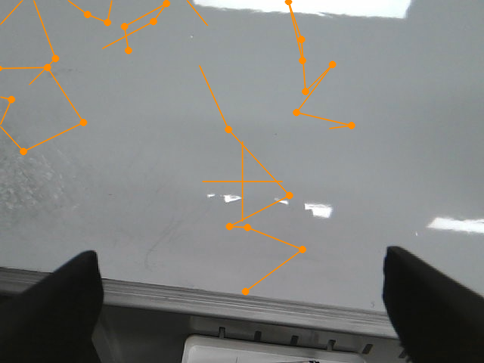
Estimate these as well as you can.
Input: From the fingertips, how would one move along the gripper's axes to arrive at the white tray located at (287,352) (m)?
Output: right by 0.050 meters, then down by 0.263 meters, then forward by 0.222 meters
